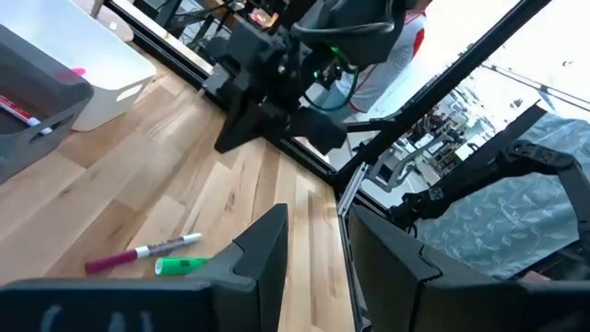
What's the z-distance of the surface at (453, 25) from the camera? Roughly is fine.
It's roughly 346 cm from the lens.
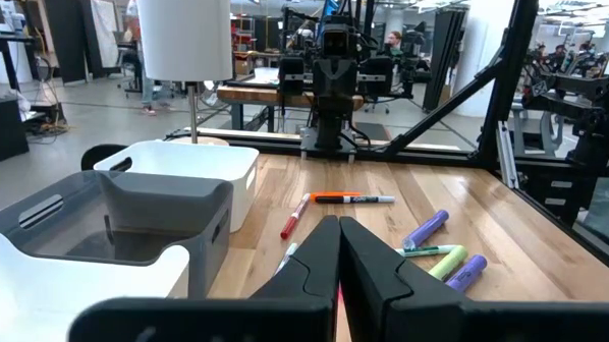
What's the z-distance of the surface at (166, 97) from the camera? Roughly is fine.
It's roughly 502 cm from the lens.
